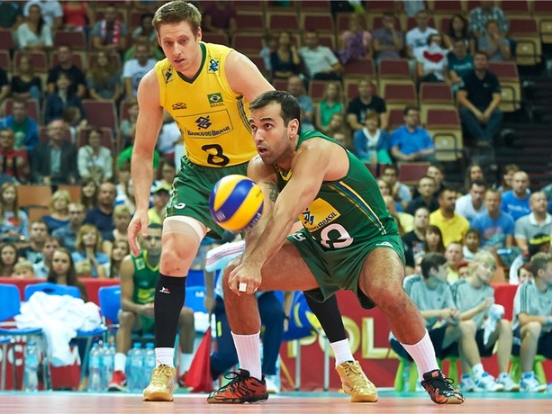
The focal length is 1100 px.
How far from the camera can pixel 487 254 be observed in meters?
10.9

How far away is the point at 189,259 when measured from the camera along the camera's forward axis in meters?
6.47

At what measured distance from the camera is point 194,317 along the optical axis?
1034 centimetres

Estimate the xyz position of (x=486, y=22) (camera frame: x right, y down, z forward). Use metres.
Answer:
(3.55, -3.12, 18.58)

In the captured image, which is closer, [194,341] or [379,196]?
[379,196]

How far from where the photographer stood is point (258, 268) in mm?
5546

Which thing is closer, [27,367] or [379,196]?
[379,196]

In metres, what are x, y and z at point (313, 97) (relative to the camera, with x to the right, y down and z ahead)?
(0.58, -1.69, 16.94)

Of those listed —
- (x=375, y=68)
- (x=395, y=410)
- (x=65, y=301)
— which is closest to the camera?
(x=395, y=410)

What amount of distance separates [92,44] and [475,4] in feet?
21.7

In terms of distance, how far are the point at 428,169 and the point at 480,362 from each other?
4.69 meters

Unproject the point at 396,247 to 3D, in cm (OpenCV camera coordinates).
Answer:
(69, 23, 632)

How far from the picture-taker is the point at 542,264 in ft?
35.3

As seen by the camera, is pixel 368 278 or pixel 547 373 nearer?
pixel 368 278

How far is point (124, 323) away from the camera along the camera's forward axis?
10.2 m

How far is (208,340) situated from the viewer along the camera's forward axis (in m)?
9.76

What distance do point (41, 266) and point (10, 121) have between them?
407cm

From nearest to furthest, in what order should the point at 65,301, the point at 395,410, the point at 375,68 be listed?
the point at 395,410 → the point at 65,301 → the point at 375,68

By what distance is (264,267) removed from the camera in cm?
624

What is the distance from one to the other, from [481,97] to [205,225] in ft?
37.6

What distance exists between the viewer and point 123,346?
1016cm

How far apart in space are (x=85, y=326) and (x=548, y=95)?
1081 cm

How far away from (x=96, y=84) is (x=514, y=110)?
685cm
